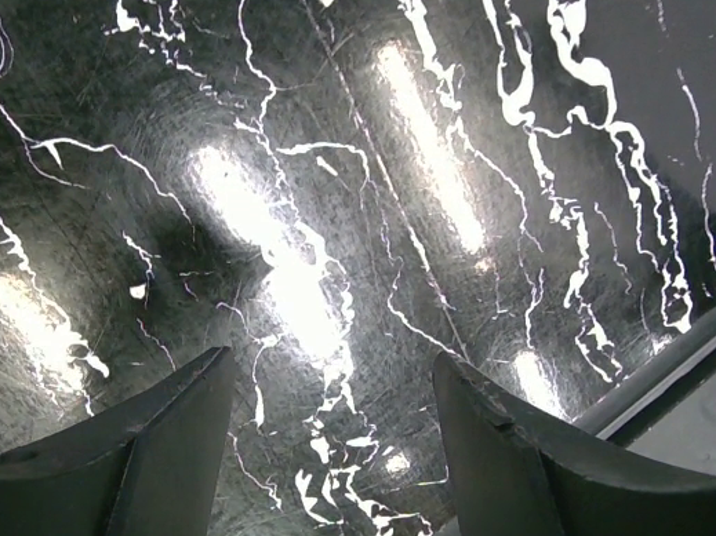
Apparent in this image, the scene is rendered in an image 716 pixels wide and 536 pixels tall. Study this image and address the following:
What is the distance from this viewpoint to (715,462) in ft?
1.199

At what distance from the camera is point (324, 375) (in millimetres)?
243

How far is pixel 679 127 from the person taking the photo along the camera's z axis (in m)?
0.302

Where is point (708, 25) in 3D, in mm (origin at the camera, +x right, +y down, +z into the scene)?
(186, -129, 297)

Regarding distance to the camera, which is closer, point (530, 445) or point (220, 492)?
point (530, 445)

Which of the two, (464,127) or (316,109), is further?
(464,127)

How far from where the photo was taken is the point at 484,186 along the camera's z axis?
0.259 meters

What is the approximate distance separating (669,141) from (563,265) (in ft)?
0.306

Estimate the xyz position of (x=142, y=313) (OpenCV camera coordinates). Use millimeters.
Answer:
(-85, 18, 207)

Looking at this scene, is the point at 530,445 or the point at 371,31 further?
the point at 371,31

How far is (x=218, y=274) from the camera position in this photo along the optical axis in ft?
0.711

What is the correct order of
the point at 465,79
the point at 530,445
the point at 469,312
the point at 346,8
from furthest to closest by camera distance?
the point at 469,312 → the point at 465,79 → the point at 346,8 → the point at 530,445

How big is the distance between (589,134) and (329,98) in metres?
0.141

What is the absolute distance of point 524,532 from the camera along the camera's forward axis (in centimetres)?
7.9

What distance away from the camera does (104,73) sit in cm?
18.9

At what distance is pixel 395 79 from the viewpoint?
23.2 centimetres

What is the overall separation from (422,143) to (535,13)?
0.082m

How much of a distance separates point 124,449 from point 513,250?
0.228 m

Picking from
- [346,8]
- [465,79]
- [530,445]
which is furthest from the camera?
[465,79]

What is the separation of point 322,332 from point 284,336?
1.7 cm

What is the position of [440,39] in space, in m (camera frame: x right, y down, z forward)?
(0.035, -0.099, 0.237)

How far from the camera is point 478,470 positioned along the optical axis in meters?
0.106

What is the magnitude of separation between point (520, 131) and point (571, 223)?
0.192 ft
